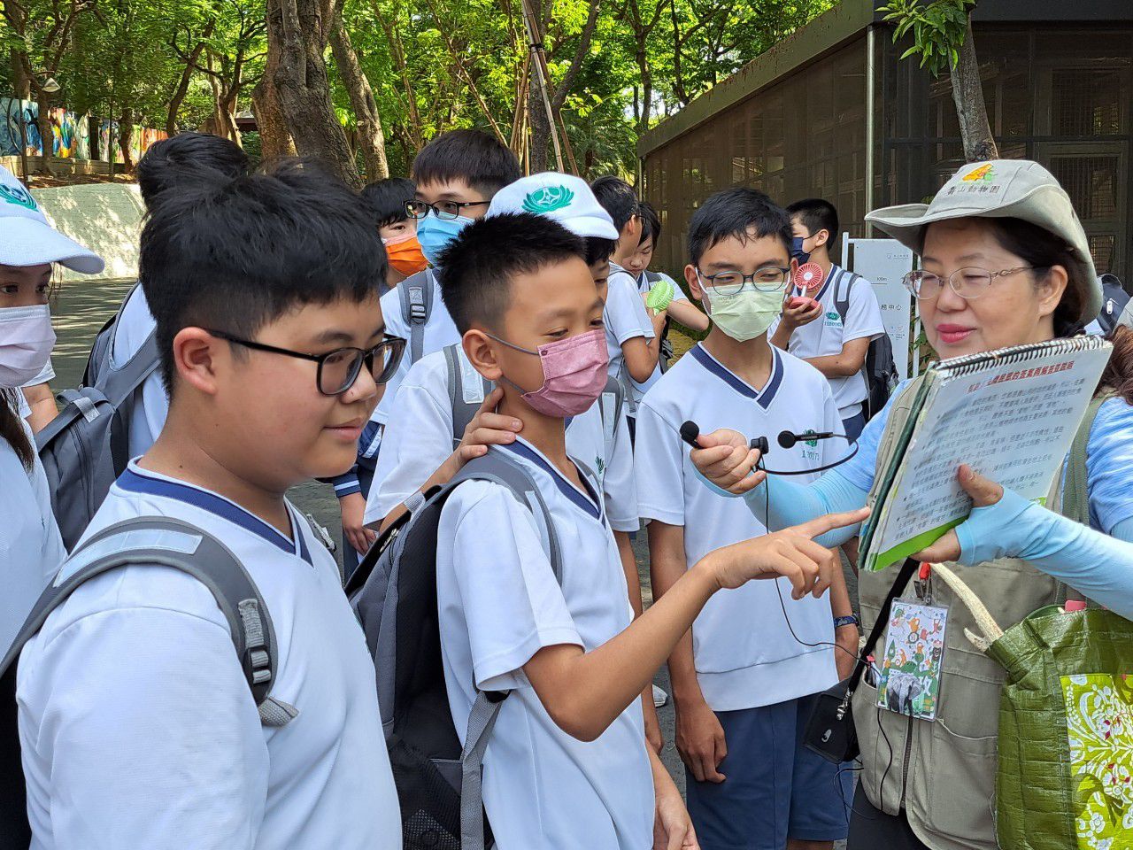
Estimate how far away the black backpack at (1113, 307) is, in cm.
447.7
